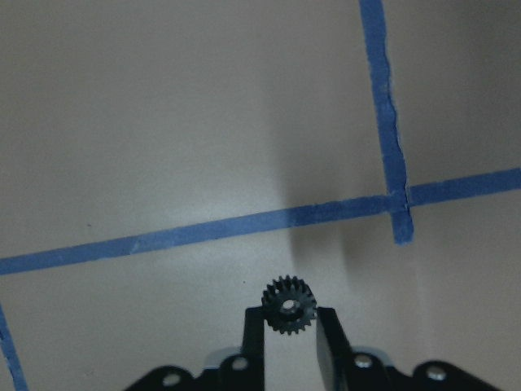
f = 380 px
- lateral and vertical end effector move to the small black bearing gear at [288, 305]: left by 0.0 inches; up by 0.3 inches
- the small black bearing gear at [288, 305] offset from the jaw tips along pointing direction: 0.4 inches
